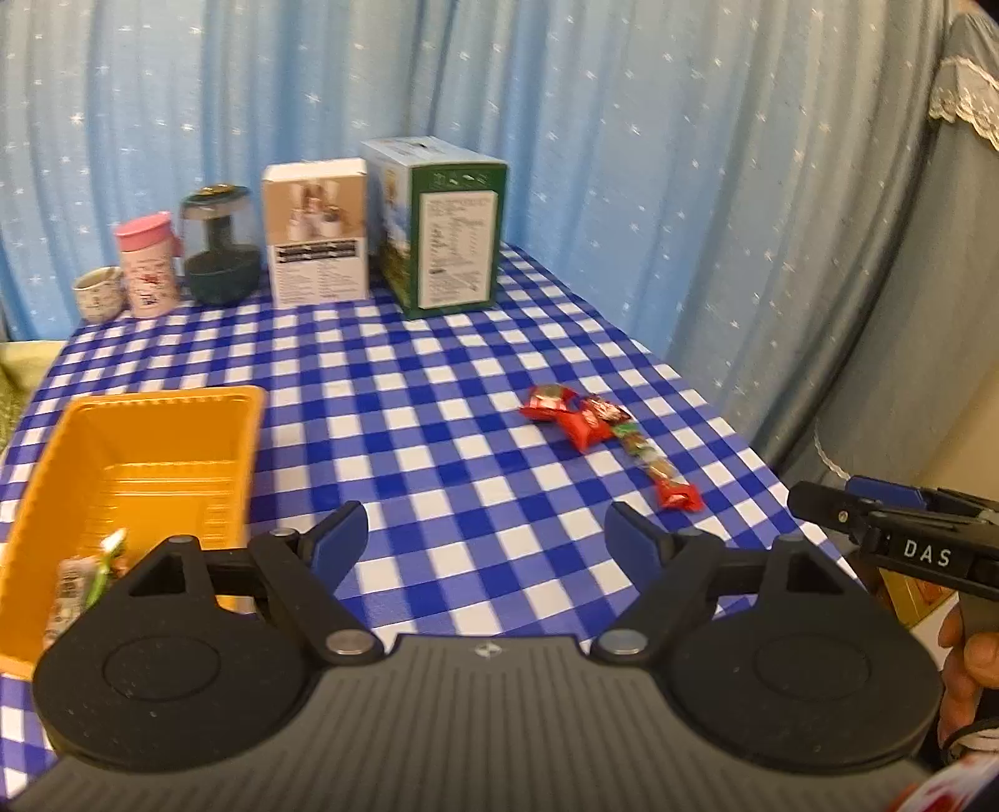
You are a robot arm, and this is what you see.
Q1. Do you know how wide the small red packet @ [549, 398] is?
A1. 4.3 cm

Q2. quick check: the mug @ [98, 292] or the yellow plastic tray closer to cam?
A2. the yellow plastic tray

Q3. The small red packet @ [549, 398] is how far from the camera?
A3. 45.4 cm

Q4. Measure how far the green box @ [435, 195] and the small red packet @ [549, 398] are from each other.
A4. 26.9 cm

